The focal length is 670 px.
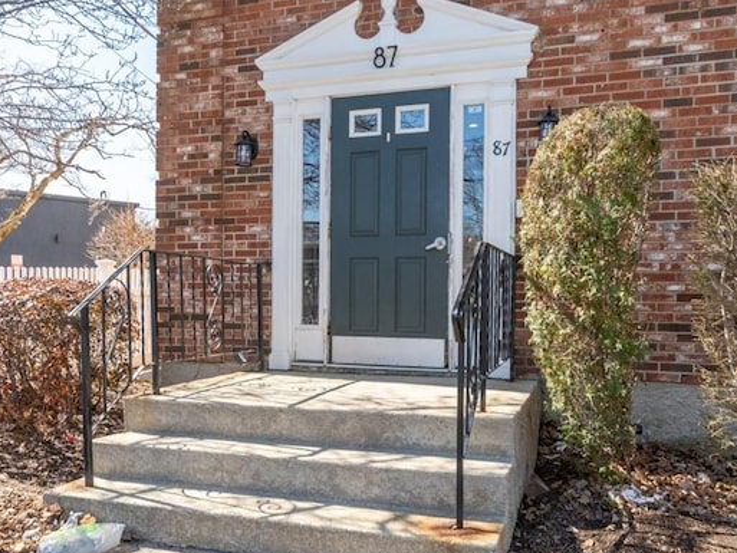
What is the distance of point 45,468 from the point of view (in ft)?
13.5

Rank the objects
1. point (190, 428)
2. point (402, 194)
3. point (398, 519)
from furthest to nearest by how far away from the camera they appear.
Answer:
point (402, 194) → point (190, 428) → point (398, 519)

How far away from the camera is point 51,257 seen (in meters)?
21.0

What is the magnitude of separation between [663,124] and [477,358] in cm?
211

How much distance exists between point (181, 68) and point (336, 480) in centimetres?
372

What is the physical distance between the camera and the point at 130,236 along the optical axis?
1839 centimetres

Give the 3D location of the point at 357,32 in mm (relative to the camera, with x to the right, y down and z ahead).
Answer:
(-87, -1814, 4969)

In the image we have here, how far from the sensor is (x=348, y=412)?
3669 millimetres

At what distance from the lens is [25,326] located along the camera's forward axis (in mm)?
4650

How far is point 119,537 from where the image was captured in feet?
10.7

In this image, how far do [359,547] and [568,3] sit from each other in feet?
12.1

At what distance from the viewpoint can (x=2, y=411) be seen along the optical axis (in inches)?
184

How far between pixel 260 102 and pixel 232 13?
0.79 meters

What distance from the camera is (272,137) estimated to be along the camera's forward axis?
5.22m

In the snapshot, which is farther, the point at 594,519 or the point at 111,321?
the point at 111,321

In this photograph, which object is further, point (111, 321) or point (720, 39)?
point (111, 321)

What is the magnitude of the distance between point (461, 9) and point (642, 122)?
1703 mm

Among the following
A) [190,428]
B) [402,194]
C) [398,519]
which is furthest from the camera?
[402,194]

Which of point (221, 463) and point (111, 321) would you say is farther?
point (111, 321)

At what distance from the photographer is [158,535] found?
10.8ft

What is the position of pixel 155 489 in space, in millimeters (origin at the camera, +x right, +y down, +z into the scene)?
(-1122, 1122, 3509)

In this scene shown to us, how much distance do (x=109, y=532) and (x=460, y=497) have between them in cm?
170

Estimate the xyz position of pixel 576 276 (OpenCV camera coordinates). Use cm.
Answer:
(109, 0, 356)
